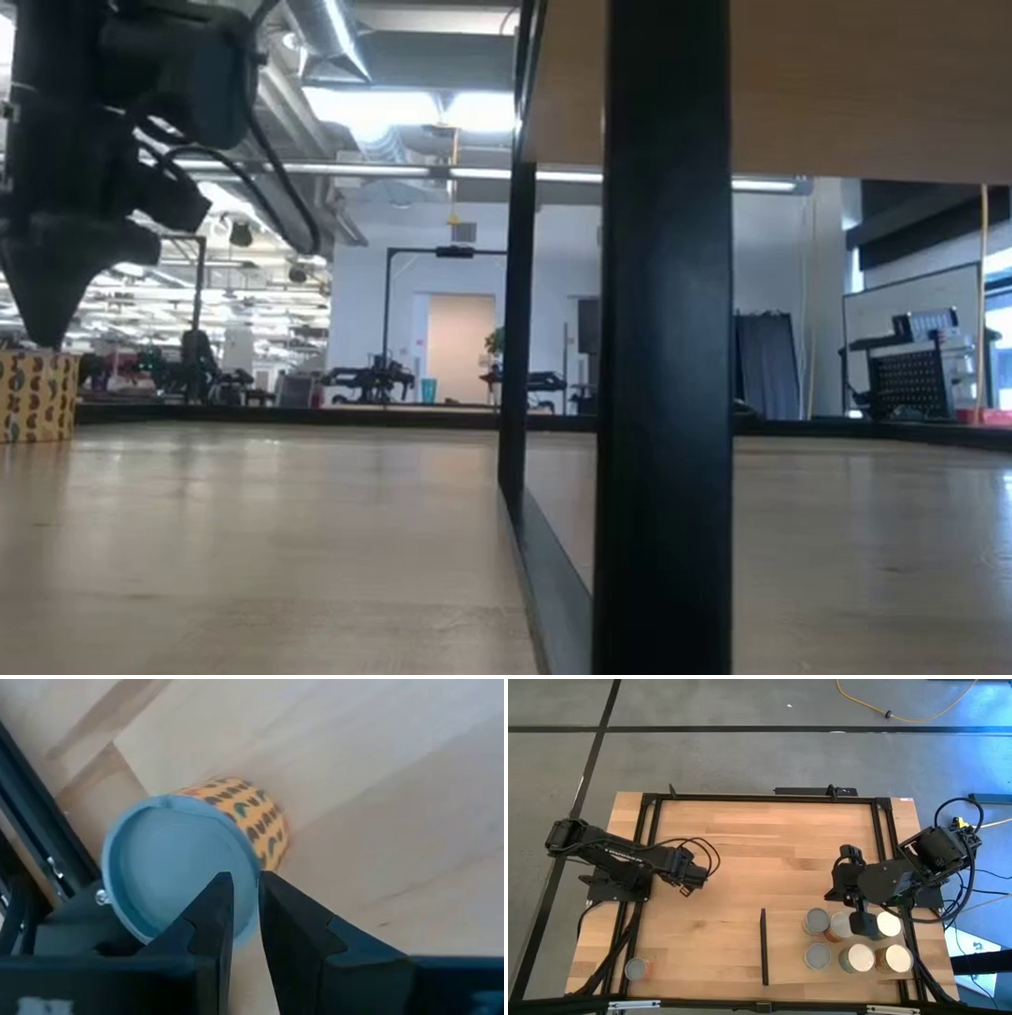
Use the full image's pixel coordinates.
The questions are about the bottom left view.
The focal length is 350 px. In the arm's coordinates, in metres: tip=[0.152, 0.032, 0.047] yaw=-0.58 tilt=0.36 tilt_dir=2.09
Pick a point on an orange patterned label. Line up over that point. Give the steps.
Orange patterned label: pixel (250, 818)
Spot straight below the gripper: (258, 863)
Gap right in the picture ≈ -0.003 m
Gap up in the picture ≈ 0.018 m
Picture right, in the arm's axes = (cos(yaw), sin(yaw)) = (cos(-0.58), sin(-0.58)) = (0.836, -0.548)
Picture up, in the arm's axes = (-sin(yaw), cos(yaw)) = (0.548, 0.836)
Move = gap right × picture right + gap up × picture up = -0.003 × (0.836, -0.548) + 0.018 × (0.548, 0.836) = (0.007, 0.017) m
New position = tip + move = (0.152, 0.032) + (0.007, 0.017) = (0.159, 0.049) m
Length of the move = √(0.007² + 0.017²) = 0.018 m
Lined up to begin with (within 0.02 m)? 0.018 < 0.02, so yes
